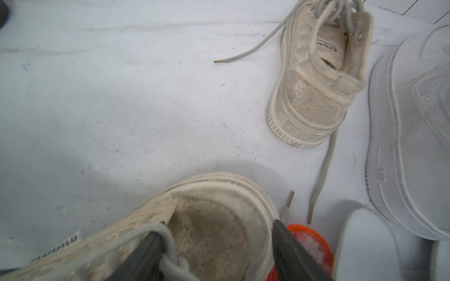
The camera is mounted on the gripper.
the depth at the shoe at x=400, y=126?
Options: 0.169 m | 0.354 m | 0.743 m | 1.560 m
0.169 m

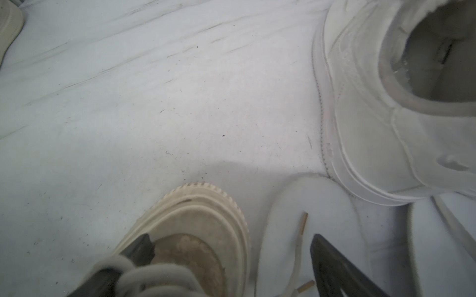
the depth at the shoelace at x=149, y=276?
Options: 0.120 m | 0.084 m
0.084 m

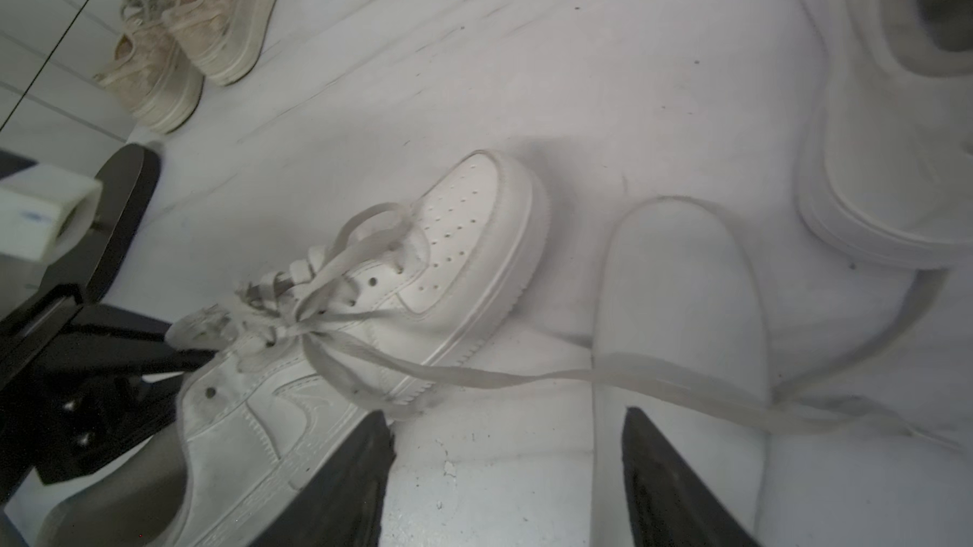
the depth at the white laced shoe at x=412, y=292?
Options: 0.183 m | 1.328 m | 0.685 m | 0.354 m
0.183 m

